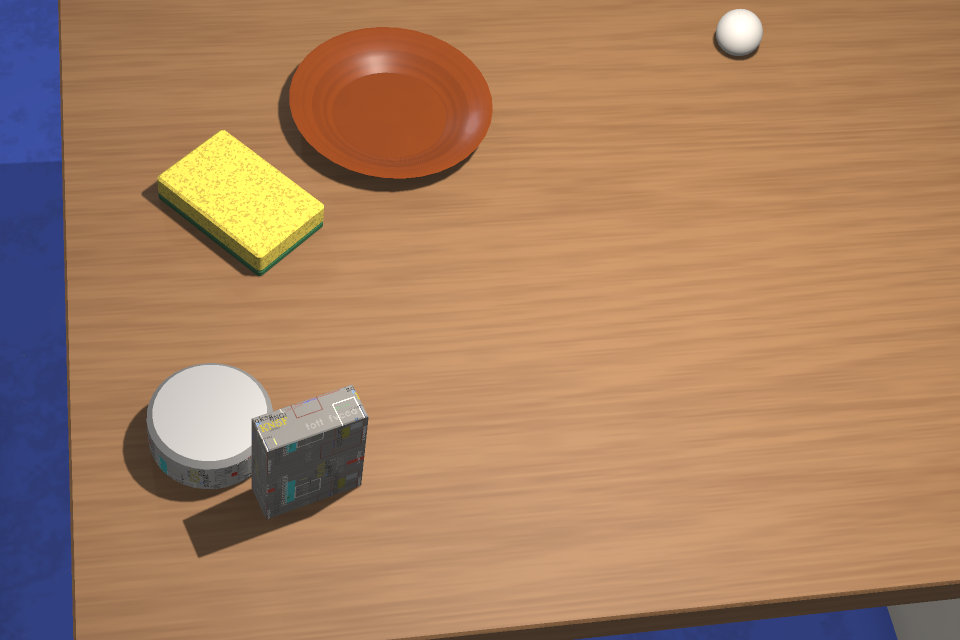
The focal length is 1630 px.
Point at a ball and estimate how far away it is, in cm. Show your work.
Location: (739, 32)
Opposite edges: (716, 32), (762, 32)
Apparent size = 762 − 716 = 46 px
Physical size ≈ 3.9 cm
Depth = focal length × physical size ÷ apparent size = 1630 × 3.9 ÷ 46 = 138.2 cm
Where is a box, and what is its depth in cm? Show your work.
Location: (308, 451)
Opposite edges: (252, 471), (366, 431)
Apparent size = √((366 − 252)² + (471 − 431)²) = 121 px
Physical size ≈ 8.0 cm
Depth = focal length × physical size ÷ apparent size = 1630 × 8.0 ÷ 121 = 107.8 cm
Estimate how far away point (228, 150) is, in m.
1.256
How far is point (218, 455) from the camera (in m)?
1.091
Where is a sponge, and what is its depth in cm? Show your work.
Location: (241, 202)
Opposite edges: (184, 157), (297, 245)
Apparent size = √((297 − 184)² + (245 − 157)²) = 143 px
Physical size ≈ 11.3 cm
Depth = focal length × physical size ÷ apparent size = 1630 × 11.3 ÷ 143 = 128.8 cm
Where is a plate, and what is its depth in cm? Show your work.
Location: (390, 102)
Opposite edges: (291, 86), (490, 119)
Apparent size = √((490 − 291)² + (119 − 86)²) = 202 px
Physical size ≈ 16.2 cm
Depth = focal length × physical size ÷ apparent size = 1630 × 16.2 ÷ 202 = 130.7 cm
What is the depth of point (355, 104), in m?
1.327
